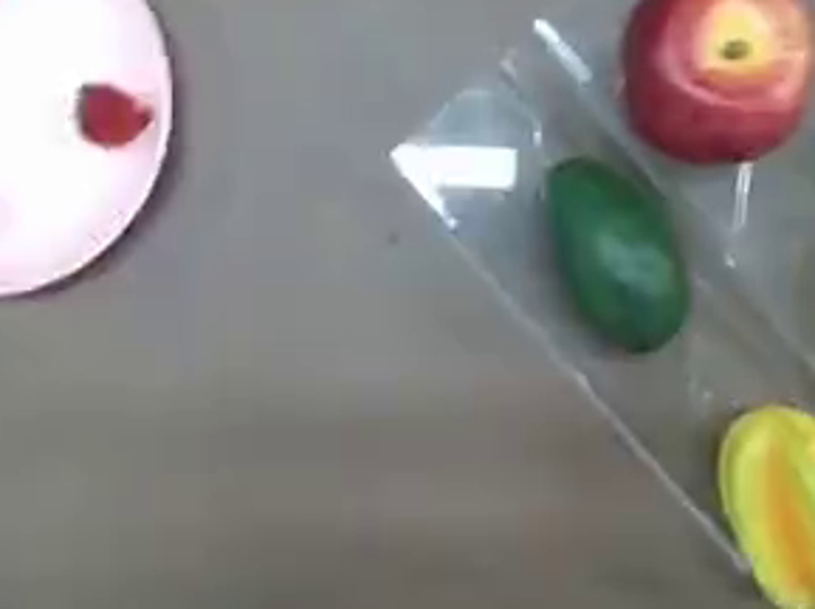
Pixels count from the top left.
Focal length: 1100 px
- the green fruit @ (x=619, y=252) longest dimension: 9.5 cm.
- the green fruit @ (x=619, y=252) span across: 5.7 cm.
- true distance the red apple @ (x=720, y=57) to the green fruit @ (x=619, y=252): 10.7 cm.
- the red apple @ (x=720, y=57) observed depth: 41.4 cm.
